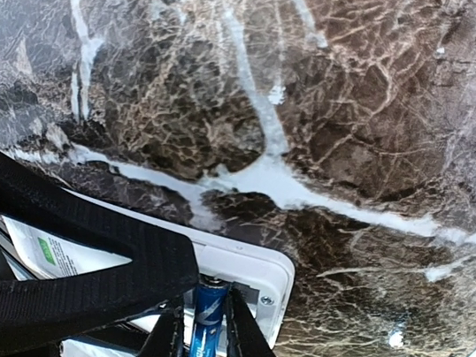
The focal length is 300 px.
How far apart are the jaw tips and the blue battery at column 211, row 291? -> 1.2 cm.
